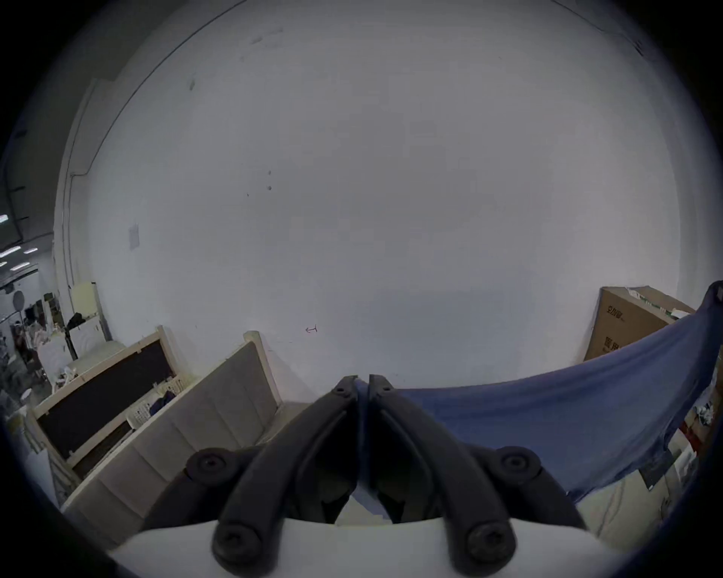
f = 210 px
The point at (244, 284) appears at a camera distance of 79.0 centimetres.
From where the picture was taken, the point at (237, 254) is about 75.9 centimetres away.
The distance between the lens and the point at (253, 177) is 66.3 centimetres.
The estimated distance from the point at (250, 367) to the point at (244, 284) is 33.7 centimetres.
The point at (314, 280) lies at roughly 73.3 centimetres from the camera.
The distance between the lens and the point at (268, 265) is 74.8 centimetres.
